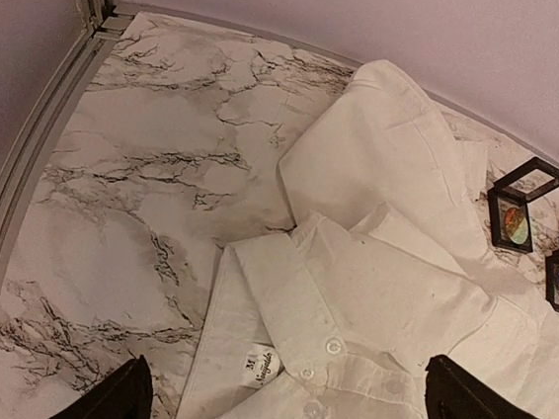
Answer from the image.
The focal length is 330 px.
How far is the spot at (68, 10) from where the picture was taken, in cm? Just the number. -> 28.6
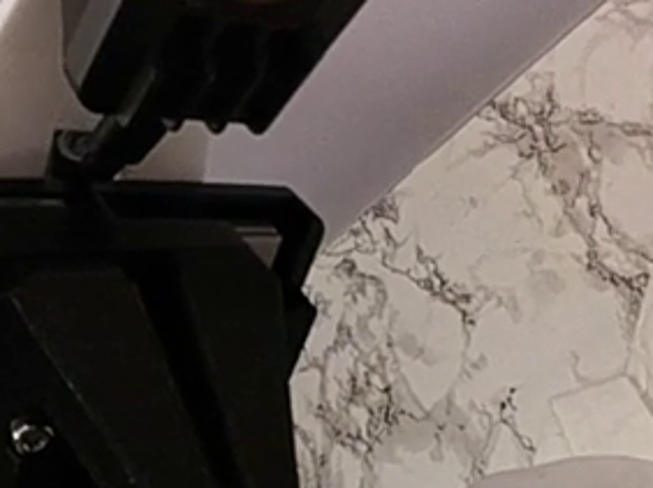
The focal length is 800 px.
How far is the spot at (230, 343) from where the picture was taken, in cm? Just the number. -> 12.4
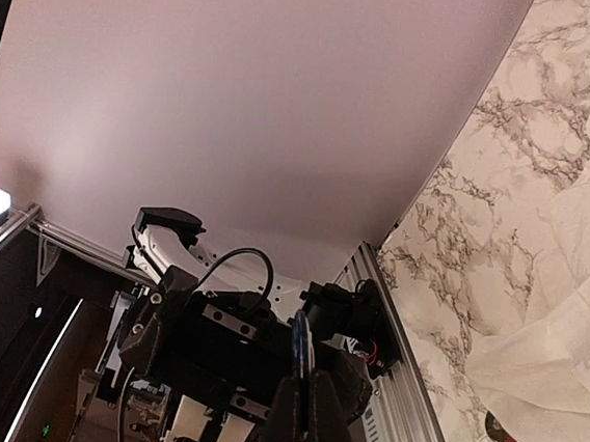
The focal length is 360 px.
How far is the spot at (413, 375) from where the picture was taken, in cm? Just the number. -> 45.0
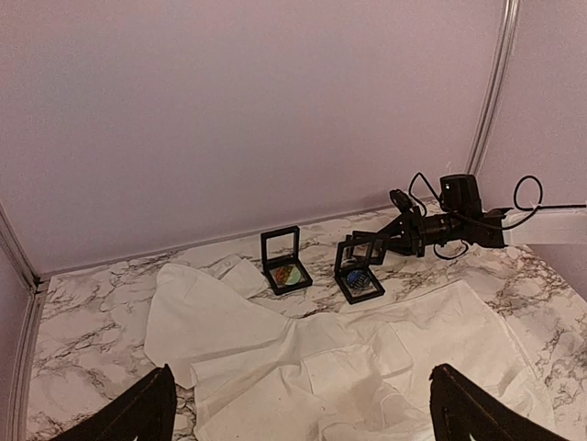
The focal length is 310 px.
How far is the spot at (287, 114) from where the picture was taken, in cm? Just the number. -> 55.4
